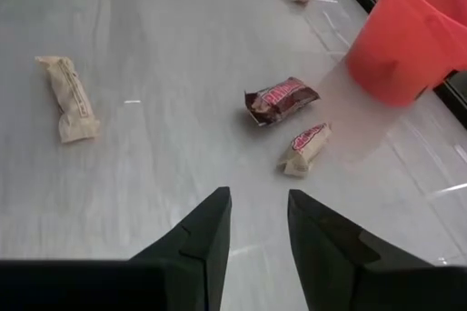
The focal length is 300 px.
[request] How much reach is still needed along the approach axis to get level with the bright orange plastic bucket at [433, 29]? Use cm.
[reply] Roughly 21.0 centimetres.
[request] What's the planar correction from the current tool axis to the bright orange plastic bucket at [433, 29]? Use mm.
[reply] Right 183 millimetres; up 64 millimetres.
